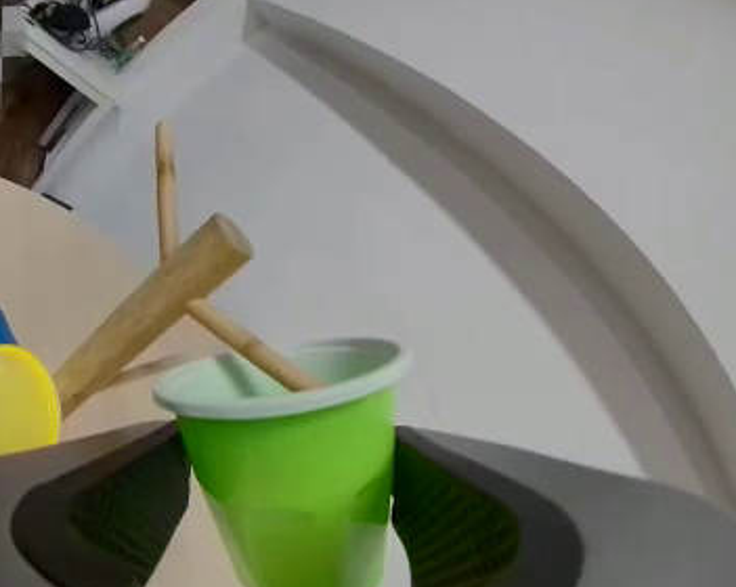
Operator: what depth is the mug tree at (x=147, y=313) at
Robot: That's 9.6 centimeters.
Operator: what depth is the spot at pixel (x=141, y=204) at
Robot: That's 96.3 centimeters.
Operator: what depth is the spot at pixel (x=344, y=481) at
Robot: That's 7.1 centimeters.
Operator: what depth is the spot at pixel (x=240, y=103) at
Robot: That's 98.4 centimeters.
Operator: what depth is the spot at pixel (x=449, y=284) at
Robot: That's 67.5 centimeters.
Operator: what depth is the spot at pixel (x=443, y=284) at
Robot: That's 67.8 centimeters.
